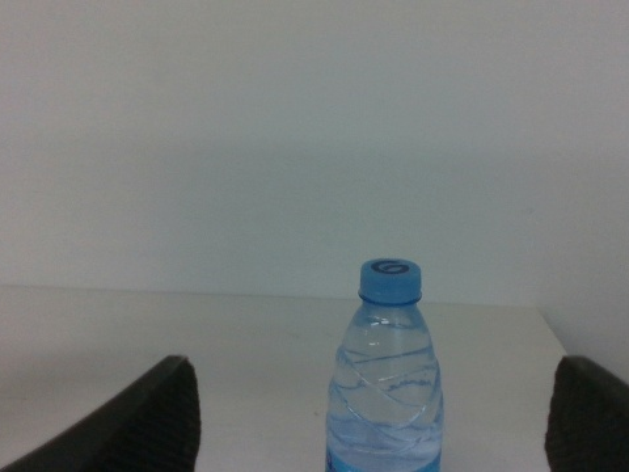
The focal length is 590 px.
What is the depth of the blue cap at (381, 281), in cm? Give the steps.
Actual span ≈ 3.0 cm
Edge pixels: (361, 281), (419, 281)
Span in the image = 419 - 361 = 58 px
Distance from the camera = focal length · actual span / span in the image = 590 · 3.0 / 58 = 30.5 cm
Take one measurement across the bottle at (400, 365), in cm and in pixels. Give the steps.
Actual span ≈ 5.7 cm
Edge pixels: (336, 365), (438, 365)
Span in the image = 438 - 336 = 102 px
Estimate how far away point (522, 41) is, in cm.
55.8
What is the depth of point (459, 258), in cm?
63.6
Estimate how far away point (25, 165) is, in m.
0.625
